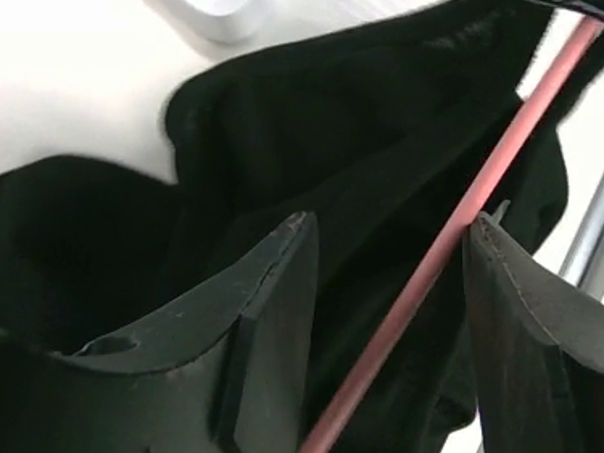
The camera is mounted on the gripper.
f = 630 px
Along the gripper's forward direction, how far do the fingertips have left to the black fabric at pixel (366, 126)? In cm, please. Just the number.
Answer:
6.7
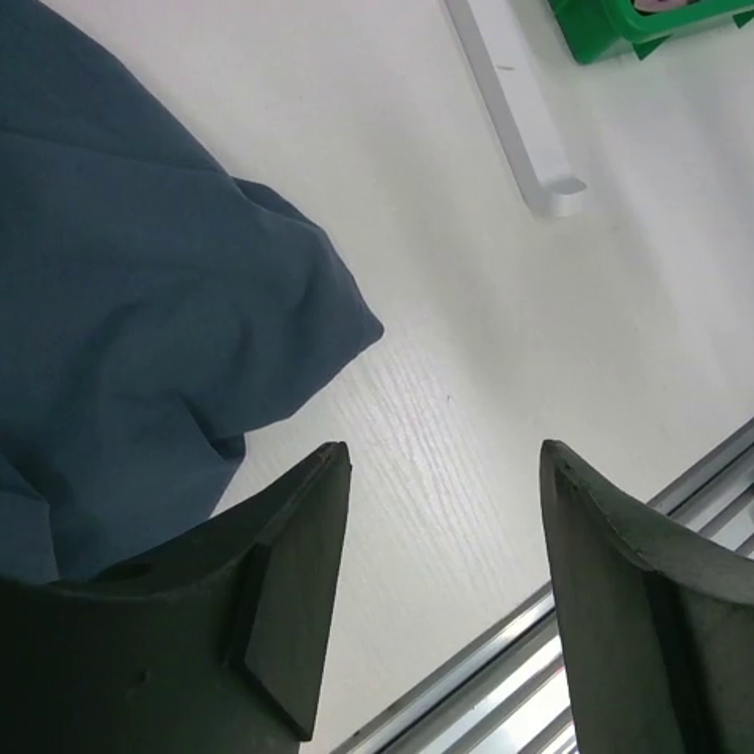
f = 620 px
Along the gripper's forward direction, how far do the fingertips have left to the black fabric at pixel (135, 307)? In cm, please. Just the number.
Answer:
10.6
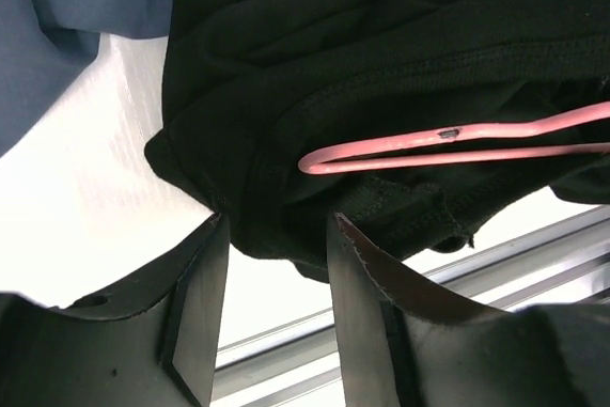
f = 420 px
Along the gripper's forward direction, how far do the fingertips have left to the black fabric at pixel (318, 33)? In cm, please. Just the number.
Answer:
4.8
